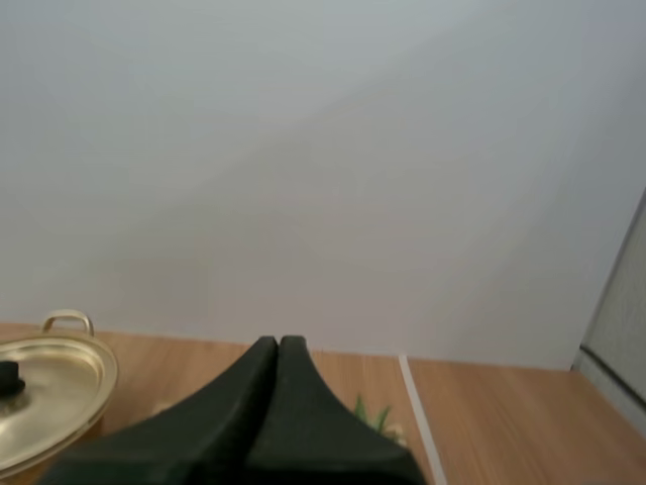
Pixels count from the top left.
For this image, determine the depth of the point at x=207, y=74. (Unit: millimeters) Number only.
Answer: 429
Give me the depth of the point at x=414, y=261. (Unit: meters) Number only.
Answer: 0.514
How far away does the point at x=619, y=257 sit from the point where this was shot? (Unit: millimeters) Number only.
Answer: 517
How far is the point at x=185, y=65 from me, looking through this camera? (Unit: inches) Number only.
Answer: 16.7
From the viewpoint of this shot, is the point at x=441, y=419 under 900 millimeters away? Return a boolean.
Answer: true
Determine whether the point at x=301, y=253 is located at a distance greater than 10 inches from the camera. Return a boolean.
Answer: true
